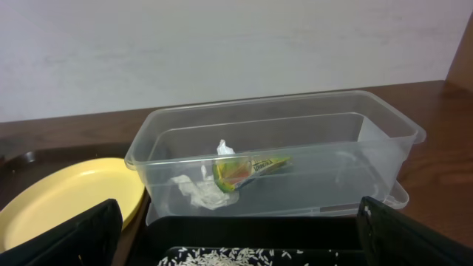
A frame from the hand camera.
To reach the yellow plate @ [96, 180], the hand has to go left.
For the fingertips to be even with the yellow plate @ [96, 180], the arm must advance twenty-four centimetres.
